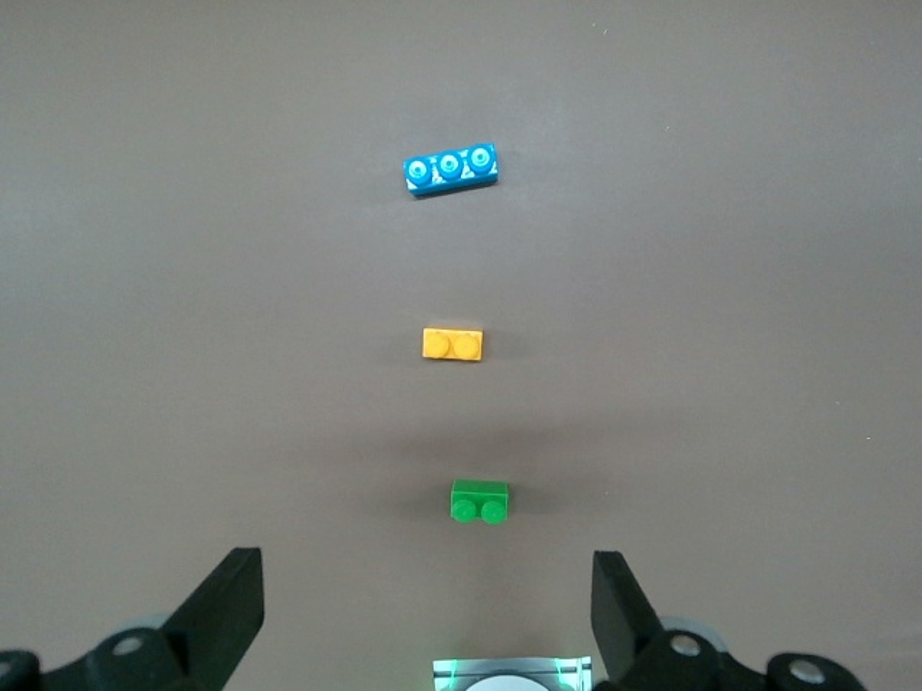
does the yellow block fall within 7 in of gripper tips
A) Yes
B) No
-> B) No
